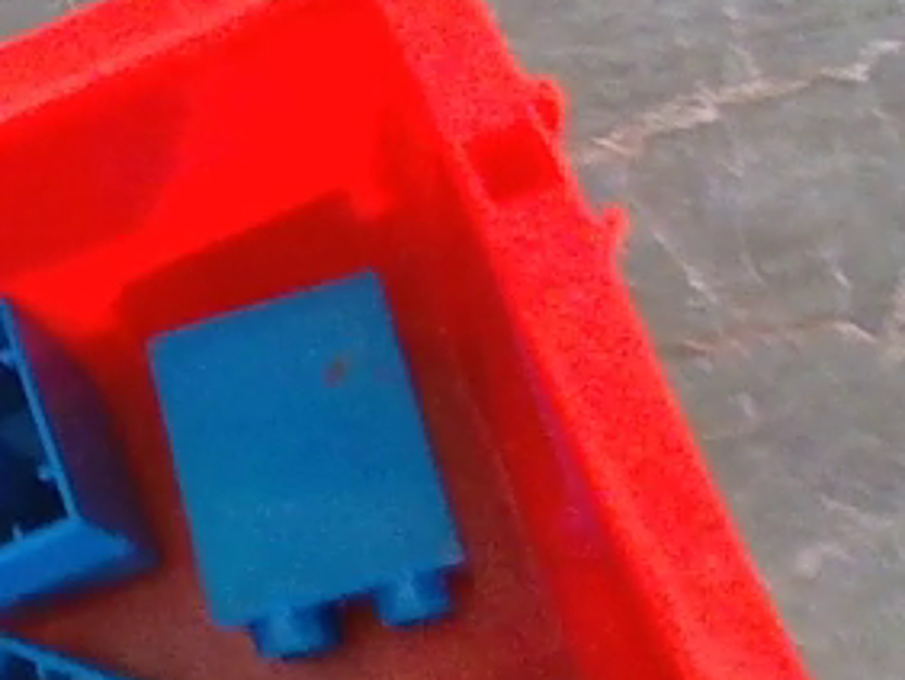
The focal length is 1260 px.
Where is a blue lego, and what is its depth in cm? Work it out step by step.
Pixel: (316, 505)
Edge pixels: (254, 309), (342, 601)
Apparent span = sqrt((342 - 254)**2 + (601 - 309)**2) = 305 px
Physical span ~ 3.8 cm
Depth = focal length * physical span / apparent span = 1260 * 3.8 / 305 = 15.7 cm
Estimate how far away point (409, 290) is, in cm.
18.8
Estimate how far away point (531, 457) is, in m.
0.16
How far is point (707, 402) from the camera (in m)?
0.18
